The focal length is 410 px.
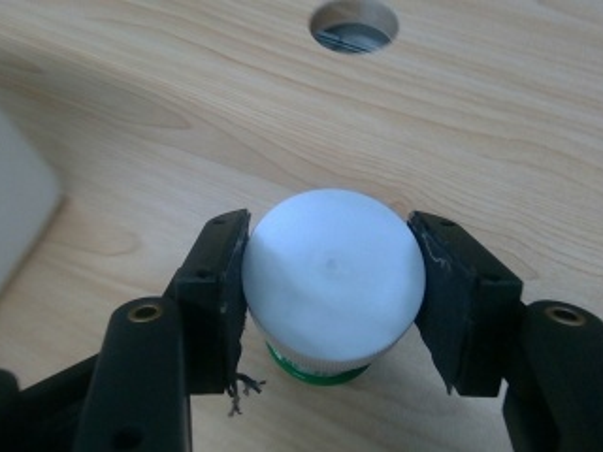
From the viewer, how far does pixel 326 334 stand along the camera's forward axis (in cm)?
8.2

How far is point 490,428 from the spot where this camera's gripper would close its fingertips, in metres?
0.09

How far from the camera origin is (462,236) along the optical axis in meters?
0.09

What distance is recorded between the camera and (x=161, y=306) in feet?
0.23

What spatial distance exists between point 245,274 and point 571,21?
0.24m

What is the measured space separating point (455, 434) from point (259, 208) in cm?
10.9

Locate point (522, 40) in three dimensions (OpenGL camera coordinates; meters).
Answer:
(0.118, 0.099, -0.221)

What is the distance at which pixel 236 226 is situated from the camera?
0.306 feet

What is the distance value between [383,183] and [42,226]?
0.14 metres

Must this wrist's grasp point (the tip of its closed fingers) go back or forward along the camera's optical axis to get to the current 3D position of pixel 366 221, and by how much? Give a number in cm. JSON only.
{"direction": "back", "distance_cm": 1.9}

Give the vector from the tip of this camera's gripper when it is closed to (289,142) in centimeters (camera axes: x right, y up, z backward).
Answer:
(-1.1, 4.6, -7.9)

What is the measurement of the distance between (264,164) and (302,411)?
104 mm

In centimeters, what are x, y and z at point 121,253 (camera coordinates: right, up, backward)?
(-7.4, -1.1, -16.6)

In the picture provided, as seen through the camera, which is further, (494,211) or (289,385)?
(494,211)

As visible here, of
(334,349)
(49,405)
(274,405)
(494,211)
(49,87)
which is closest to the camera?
(49,405)

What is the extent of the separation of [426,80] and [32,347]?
0.691 ft

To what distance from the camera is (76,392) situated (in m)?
0.06

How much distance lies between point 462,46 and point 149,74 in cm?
16.7

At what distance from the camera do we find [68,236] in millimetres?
170

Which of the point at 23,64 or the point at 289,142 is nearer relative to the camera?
the point at 289,142

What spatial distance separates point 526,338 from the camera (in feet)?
0.22

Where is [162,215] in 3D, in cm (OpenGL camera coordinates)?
(-6.0, 0.4, -17.4)

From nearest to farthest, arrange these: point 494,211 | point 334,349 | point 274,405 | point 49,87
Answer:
point 334,349, point 274,405, point 494,211, point 49,87

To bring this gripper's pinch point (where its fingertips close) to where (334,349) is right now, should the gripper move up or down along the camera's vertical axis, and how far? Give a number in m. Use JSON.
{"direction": "down", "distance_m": 0.018}

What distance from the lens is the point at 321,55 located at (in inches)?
8.61

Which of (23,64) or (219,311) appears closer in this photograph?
(219,311)

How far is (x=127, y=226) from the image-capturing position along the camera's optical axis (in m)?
0.17
